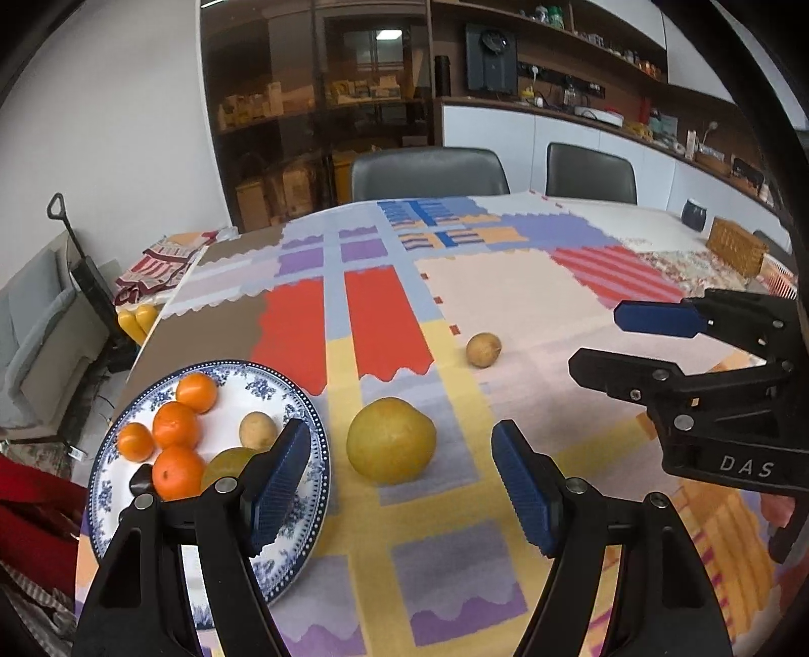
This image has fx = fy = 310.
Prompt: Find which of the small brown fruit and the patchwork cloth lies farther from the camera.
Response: The patchwork cloth.

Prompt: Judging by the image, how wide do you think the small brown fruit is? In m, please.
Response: Around 0.026 metres.

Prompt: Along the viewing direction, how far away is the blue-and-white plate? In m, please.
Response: Around 0.203 metres.

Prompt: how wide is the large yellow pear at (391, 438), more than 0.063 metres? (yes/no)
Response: No.

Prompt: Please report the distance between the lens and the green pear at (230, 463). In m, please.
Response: Around 0.132 metres.

